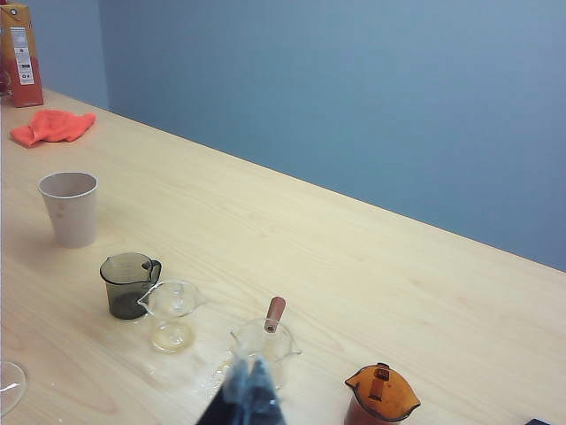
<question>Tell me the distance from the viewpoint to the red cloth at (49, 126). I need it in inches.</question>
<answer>About 34.7 in</answer>
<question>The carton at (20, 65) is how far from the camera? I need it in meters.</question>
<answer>About 0.967 m</answer>
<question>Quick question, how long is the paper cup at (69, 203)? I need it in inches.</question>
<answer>About 4.3 in</answer>
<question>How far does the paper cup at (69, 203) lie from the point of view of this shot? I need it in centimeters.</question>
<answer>About 54.4 cm</answer>
